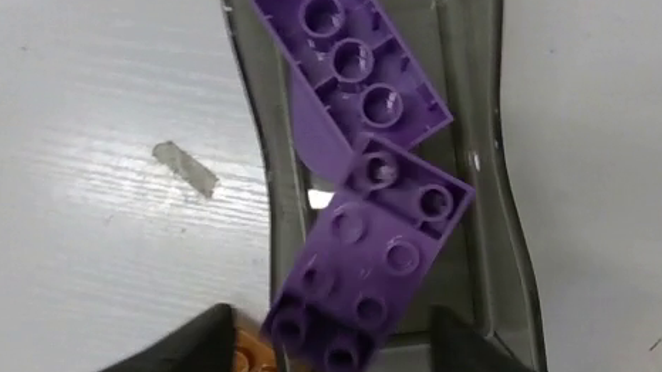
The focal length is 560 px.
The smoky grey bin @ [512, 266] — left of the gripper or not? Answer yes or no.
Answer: No
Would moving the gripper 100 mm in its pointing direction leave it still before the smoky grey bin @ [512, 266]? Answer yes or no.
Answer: No
